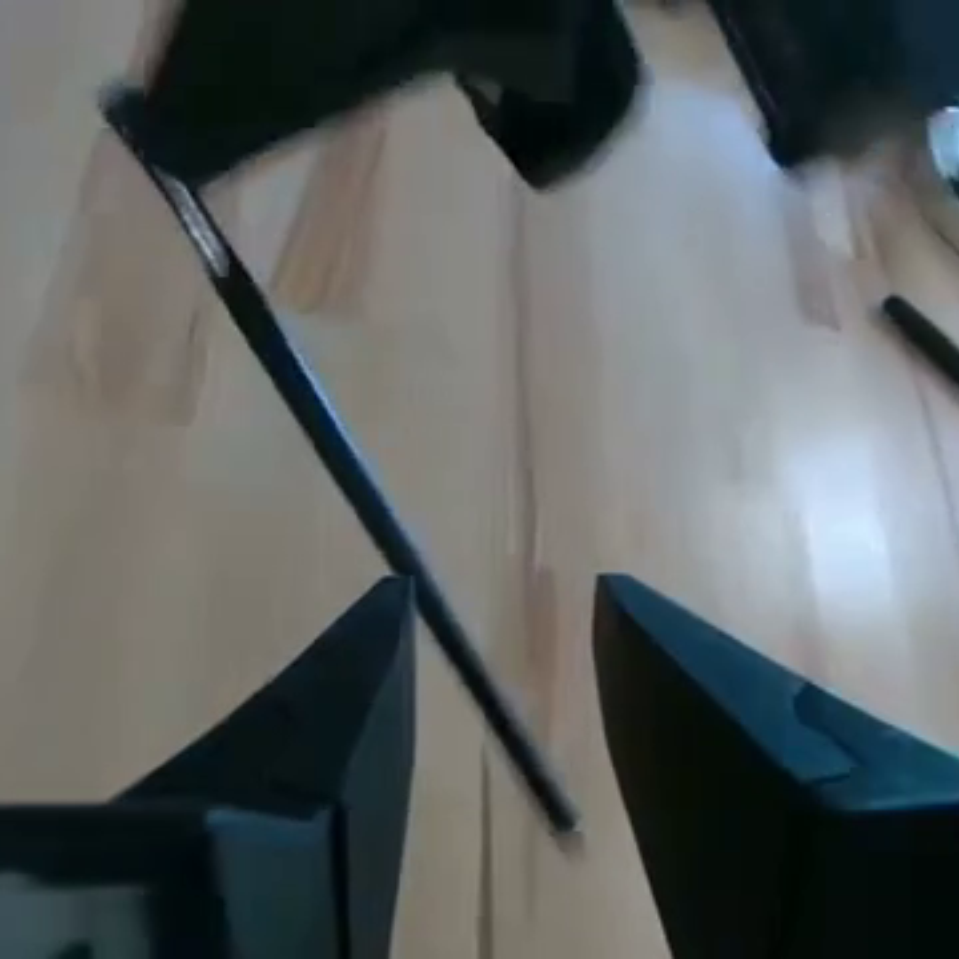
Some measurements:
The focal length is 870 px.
The dark handle seen at (931, 342) lies roughly 37.6 cm from the fingertips.
